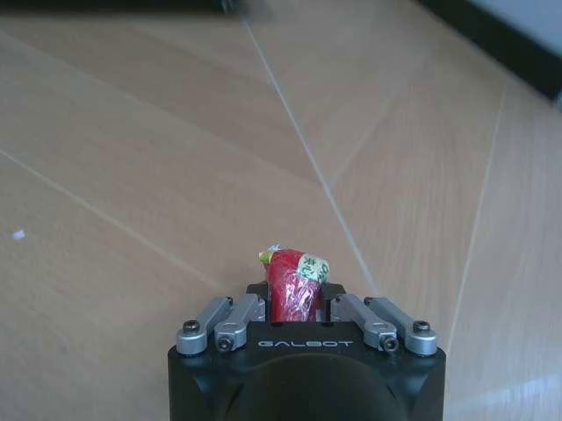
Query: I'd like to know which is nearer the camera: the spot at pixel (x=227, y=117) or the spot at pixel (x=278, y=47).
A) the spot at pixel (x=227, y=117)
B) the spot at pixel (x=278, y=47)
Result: A
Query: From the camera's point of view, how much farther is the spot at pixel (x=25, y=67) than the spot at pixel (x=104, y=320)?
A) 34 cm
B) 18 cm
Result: B
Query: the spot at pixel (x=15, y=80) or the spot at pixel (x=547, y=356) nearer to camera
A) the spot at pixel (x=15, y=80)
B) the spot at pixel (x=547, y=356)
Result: B
